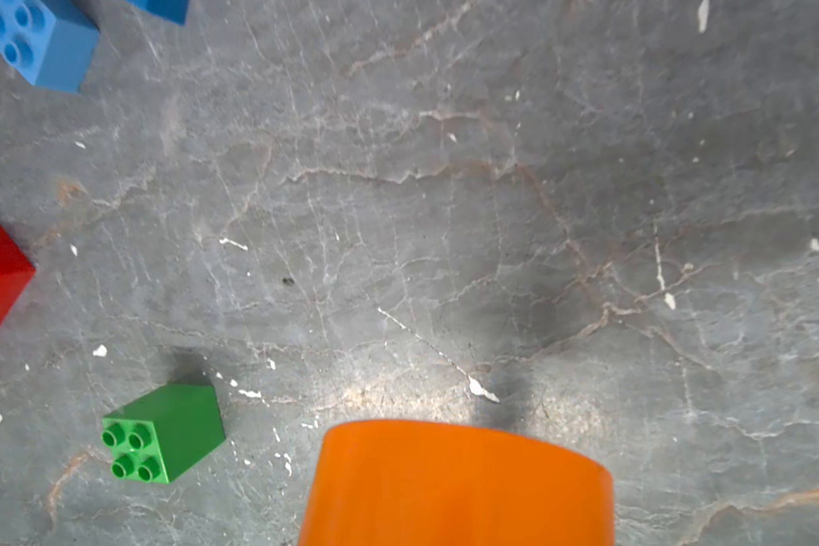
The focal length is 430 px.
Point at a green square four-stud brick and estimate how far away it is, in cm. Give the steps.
Pixel: (162, 432)
Opposite edges: (145, 395), (183, 471)
Apparent size = sqrt((183 - 145)**2 + (471 - 395)**2) = 85 px
Physical size ~ 4.2 cm
Distance = focal length * physical size / apparent size = 430 * 4.2 / 85 = 21.2 cm
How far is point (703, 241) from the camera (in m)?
0.160
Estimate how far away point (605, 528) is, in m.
0.078
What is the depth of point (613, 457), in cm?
19.2
